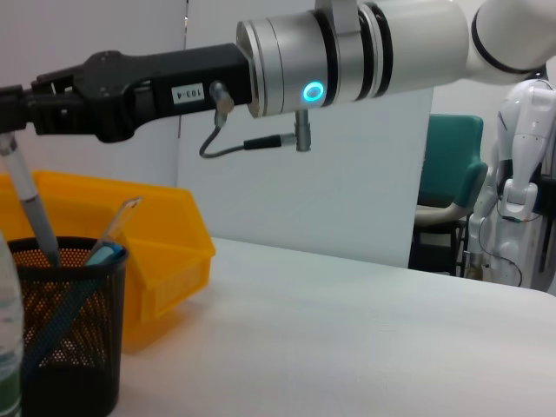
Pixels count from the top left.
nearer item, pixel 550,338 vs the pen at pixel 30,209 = pen at pixel 30,209
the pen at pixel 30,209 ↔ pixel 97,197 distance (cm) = 21.5
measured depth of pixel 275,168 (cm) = 85.6
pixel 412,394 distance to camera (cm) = 41.1
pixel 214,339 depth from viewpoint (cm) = 48.1
